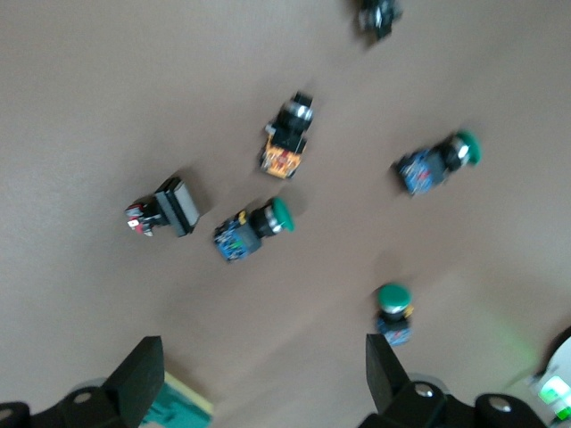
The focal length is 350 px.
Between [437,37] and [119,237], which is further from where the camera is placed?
[119,237]

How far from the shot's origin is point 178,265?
378 mm

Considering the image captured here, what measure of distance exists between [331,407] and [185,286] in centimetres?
30.3

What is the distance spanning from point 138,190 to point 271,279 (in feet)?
0.572

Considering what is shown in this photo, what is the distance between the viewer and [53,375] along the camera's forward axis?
1.358ft

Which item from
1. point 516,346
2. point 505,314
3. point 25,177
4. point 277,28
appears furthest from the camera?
point 516,346

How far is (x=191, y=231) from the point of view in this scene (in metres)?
0.333

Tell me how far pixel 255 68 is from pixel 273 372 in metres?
0.379

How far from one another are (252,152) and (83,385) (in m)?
0.363

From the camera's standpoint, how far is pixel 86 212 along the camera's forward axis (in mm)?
339

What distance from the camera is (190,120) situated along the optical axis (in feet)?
1.045

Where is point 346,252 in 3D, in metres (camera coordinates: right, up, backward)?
(0.069, -0.044, -0.404)

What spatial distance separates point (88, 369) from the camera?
0.418 m

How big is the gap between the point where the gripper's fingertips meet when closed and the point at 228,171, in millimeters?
212

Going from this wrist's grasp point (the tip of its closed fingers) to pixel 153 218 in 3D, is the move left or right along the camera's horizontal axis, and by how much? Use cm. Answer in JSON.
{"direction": "left", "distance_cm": 11.8}

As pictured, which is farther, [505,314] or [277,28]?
[505,314]

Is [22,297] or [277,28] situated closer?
[277,28]

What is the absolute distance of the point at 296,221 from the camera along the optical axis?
377mm

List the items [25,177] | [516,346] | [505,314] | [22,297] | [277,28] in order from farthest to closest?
[516,346] > [505,314] > [22,297] > [25,177] > [277,28]

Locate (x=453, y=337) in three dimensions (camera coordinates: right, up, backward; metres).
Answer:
(0.237, -0.175, -0.490)

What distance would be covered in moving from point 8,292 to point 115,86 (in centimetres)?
25.1

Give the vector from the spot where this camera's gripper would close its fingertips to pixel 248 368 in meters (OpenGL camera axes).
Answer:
(-0.041, -0.144, -0.292)

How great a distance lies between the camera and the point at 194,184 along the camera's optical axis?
343mm

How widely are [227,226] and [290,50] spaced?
17.7cm

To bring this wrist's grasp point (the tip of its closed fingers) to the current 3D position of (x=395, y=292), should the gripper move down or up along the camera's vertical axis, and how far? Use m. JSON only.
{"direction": "down", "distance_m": 0.032}

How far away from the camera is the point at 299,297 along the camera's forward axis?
0.420 meters

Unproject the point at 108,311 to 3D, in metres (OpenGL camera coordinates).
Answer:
(-0.203, -0.109, -0.389)
